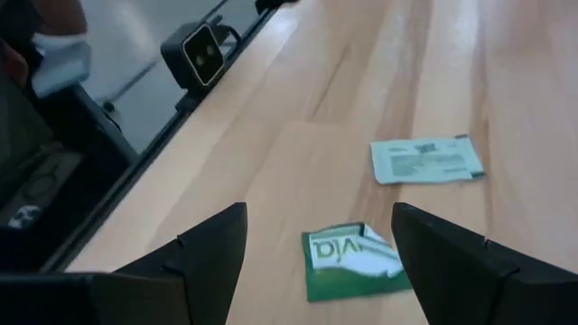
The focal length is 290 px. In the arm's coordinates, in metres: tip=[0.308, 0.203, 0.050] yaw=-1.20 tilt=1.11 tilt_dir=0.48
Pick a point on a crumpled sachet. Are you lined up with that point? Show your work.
Crumpled sachet: at (355, 262)
Where the gripper would land if lowered straight down: (333, 272)
Offset right in the image ≈ 0.013 m
Offset up in the image ≈ 0.005 m
Image right, in the arm's axes = (cos(yaw), sin(yaw)) = (cos(-1.20), sin(-1.20)) = (0.362, -0.932)
Image up, in the arm's axes = (-sin(yaw), cos(yaw)) = (0.932, 0.362)
Move = offset right · image right + offset up · image up = 0.013 · (0.362, -0.932) + 0.005 · (0.932, 0.362) = (0.009, -0.010) m
New position = tip + move = (0.308, 0.203) + (0.009, -0.010) = (0.317, 0.193) m
Length of the move = √(0.009² + (-0.010)²) = 0.013 m
Lined up (within 0.02 m)? 0.013 < 0.02, so yes
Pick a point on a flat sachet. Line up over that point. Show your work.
Flat sachet: at (425, 158)
Where the gripper would land if lowered straight down: (333, 272)
Offset right in the image ≈ 0.065 m
Offset up in the image ≈ 0.067 m
Image right, in the arm's axes = (cos(yaw), sin(yaw)) = (cos(-1.20), sin(-1.20)) = (0.362, -0.932)
Image up, in the arm's axes = (-sin(yaw), cos(yaw)) = (0.932, 0.362)
Move = offset right · image right + offset up · image up = 0.065 · (0.362, -0.932) + 0.067 · (0.932, 0.362) = (0.086, -0.036) m
New position = tip + move = (0.308, 0.203) + (0.086, -0.036) = (0.394, 0.167) m
Length of the move = √(0.086² + (-0.036)²) = 0.093 m
Lined up already (within 0.02 m)? 0.093 ≥ 0.02, so no
